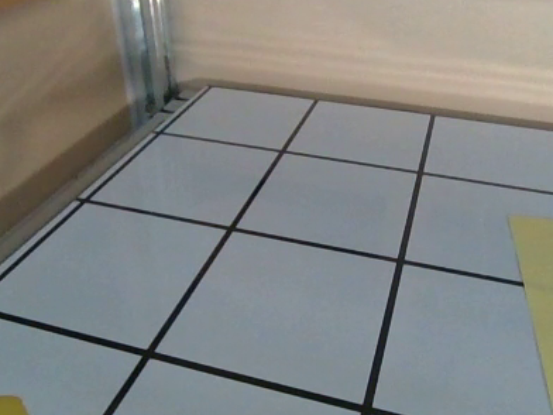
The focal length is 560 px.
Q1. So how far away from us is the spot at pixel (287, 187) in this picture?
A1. approximately 371 mm

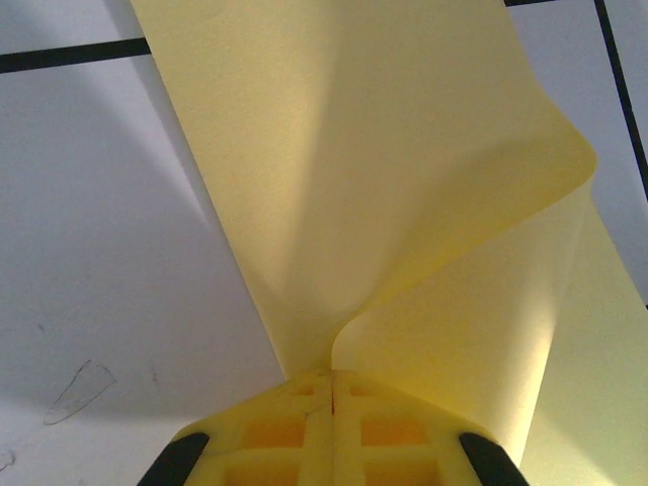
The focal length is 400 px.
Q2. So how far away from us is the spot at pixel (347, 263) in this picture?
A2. approximately 97 mm

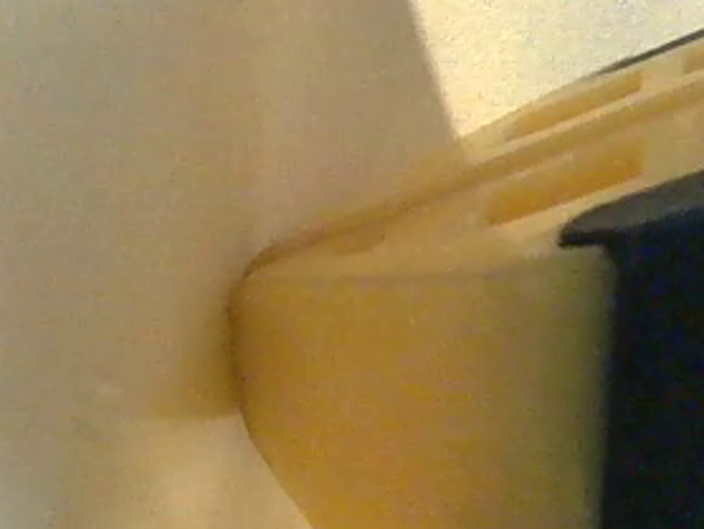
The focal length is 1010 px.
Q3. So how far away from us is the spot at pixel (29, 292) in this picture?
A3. approximately 72 mm

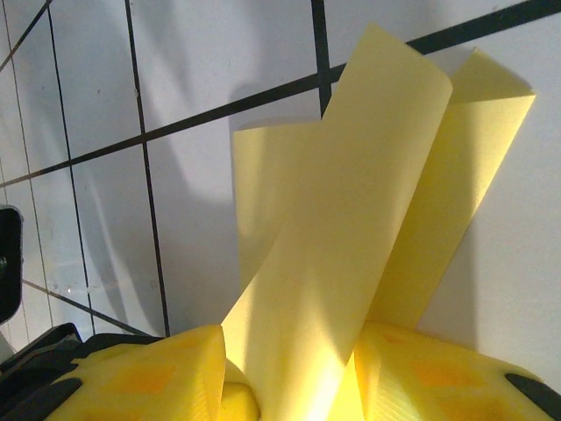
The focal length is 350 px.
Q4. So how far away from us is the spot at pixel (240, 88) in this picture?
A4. approximately 114 mm

